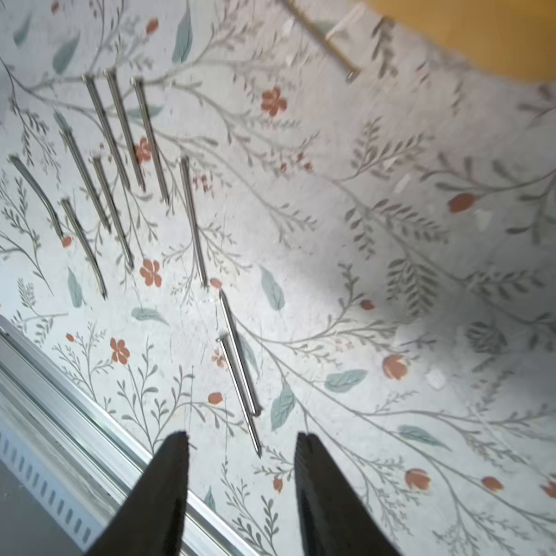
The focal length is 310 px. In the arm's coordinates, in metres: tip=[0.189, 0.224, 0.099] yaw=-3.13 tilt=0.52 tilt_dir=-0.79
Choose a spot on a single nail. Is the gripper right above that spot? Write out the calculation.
Single nail: pixel (323, 39)
Where the gripper would land: (306, 351)
Gap right in the image ≈ 0.006 m
Gap up in the image ≈ 0.154 m
Image right, in the arm's axes = (cos(yaw), sin(yaw)) = (cos(-3.13), sin(-3.13)) = (-1.000, -0.012)
Image up, in the arm's axes = (-sin(yaw), cos(yaw)) = (0.012, -1.000)
Move = gap right × image right + gap up × image up = 0.006 × (-1.000, -0.012) + 0.154 × (0.012, -1.000) = (-0.004, -0.154) m
Target = tip + move = (0.189, 0.224) + (-0.004, -0.154) = (0.185, 0.070) m
Distance to move = √((-0.004)² + (-0.154)²) = 0.154 m
Lined up (within 0.02 m)? 0.154 ≥ 0.02, so no
